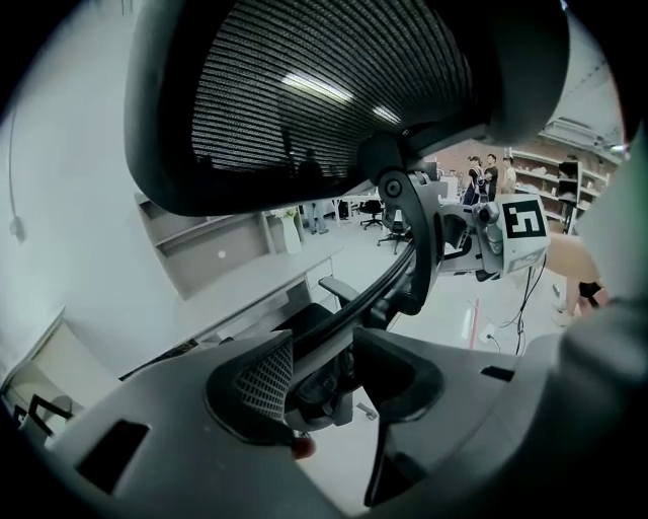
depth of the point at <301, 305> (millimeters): 1106
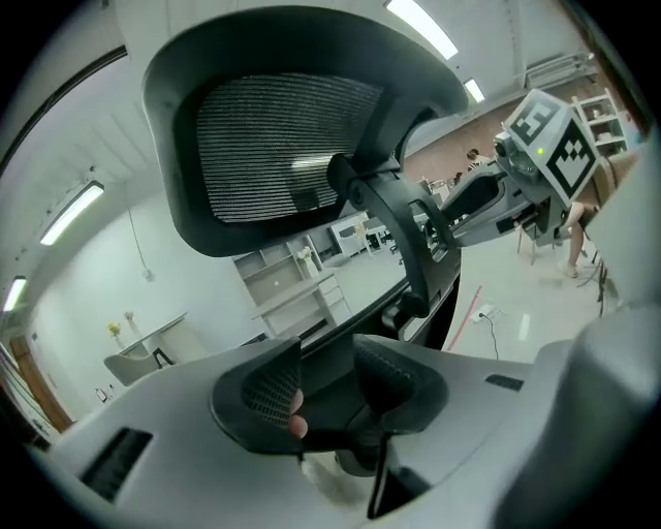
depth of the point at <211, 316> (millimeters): 1373
